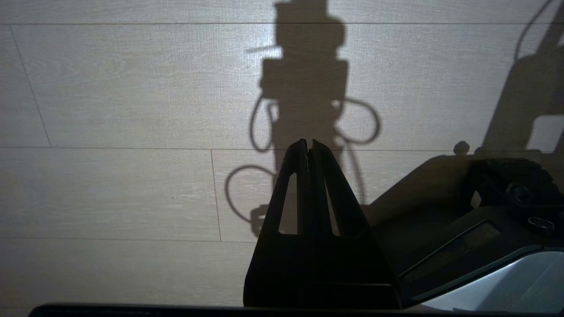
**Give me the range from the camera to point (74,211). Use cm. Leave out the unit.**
54.5

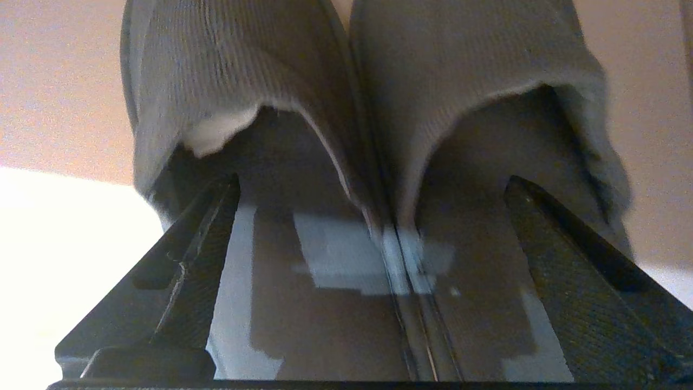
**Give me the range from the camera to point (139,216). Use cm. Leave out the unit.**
14.7

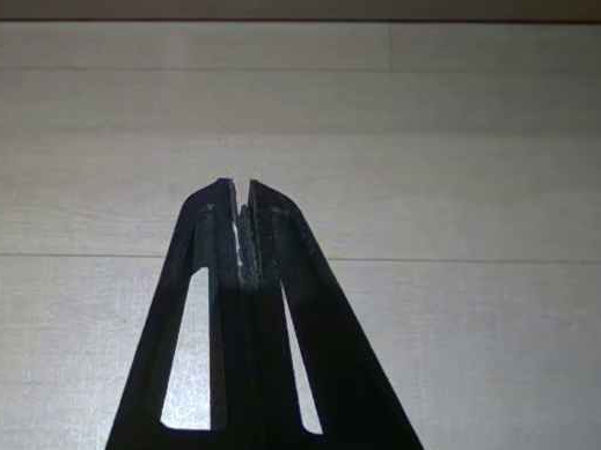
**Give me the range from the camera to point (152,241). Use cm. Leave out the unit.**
69.7

